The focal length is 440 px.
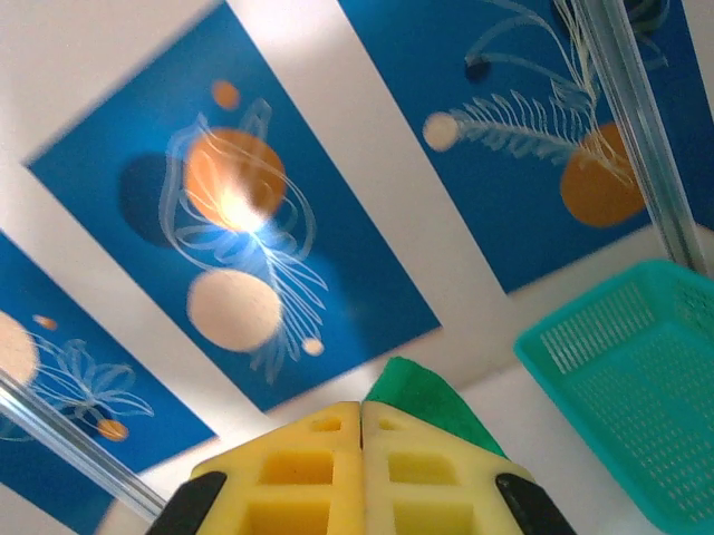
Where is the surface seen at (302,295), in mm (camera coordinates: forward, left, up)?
(772, 91, -50)

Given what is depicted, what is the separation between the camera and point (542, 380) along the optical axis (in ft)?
1.999

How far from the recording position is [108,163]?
67.6 cm

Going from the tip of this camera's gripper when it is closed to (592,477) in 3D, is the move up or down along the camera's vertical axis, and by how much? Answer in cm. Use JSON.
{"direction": "down", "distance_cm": 24.2}

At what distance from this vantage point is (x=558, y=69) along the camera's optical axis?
59.5 cm

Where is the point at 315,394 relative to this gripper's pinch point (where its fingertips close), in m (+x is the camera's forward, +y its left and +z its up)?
(0.779, 0.080, -0.218)

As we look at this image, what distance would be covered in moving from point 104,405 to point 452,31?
94.7 cm

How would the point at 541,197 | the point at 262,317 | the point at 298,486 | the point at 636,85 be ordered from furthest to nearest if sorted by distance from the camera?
the point at 262,317 → the point at 541,197 → the point at 636,85 → the point at 298,486

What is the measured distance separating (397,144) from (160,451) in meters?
0.835

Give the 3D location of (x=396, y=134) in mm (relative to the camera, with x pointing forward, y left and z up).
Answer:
(642, -61, 195)

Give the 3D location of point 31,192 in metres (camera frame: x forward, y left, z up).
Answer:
(0.702, 0.522, 0.122)

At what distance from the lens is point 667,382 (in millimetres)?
609

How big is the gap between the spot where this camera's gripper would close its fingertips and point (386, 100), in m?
0.594

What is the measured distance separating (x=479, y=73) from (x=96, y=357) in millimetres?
846

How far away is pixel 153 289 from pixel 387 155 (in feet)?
1.549

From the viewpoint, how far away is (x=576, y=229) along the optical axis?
700 millimetres

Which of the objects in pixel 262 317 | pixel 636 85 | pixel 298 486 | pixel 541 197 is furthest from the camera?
pixel 262 317

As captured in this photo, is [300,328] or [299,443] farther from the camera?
[300,328]

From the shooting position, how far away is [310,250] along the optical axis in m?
0.732

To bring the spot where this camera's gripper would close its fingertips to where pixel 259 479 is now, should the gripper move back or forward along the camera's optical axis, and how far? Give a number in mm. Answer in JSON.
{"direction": "back", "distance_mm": 31}

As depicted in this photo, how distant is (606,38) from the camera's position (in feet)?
1.841

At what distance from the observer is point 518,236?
70.9 centimetres

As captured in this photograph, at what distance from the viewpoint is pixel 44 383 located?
2.902 ft

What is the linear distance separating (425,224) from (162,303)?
1.603 feet

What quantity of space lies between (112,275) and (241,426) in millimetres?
403

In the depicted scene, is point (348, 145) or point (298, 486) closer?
point (298, 486)
